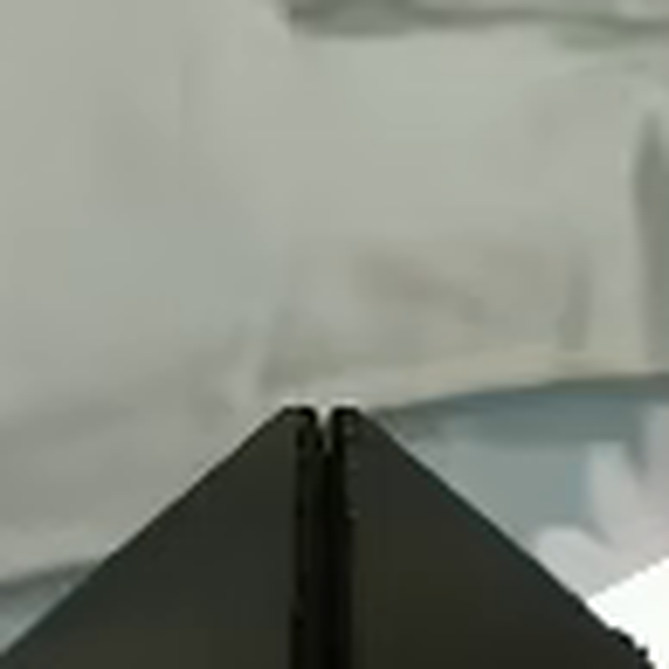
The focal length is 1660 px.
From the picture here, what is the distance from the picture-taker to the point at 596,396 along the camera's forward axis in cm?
36.7

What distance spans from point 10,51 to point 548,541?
0.16 metres

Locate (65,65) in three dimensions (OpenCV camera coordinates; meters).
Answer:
(-0.047, -0.047, 0.286)

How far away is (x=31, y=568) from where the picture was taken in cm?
29.1

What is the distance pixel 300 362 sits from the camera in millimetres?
321

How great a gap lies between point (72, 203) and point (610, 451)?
5.64 inches

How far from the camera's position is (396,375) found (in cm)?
33.5

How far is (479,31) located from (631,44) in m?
0.04

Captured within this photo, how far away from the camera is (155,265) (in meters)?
0.30

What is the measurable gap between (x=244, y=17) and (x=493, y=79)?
63 millimetres

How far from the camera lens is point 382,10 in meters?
0.33

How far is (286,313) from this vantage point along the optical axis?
0.32 metres

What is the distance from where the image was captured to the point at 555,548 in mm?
364

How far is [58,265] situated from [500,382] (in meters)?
0.11

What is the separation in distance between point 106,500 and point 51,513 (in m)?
0.01

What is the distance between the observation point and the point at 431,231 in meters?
0.34

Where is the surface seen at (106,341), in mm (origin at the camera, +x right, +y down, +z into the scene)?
(-40, 1, 296)

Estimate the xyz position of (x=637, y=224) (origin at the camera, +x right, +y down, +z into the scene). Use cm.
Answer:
(6.8, -2.5, 37.2)
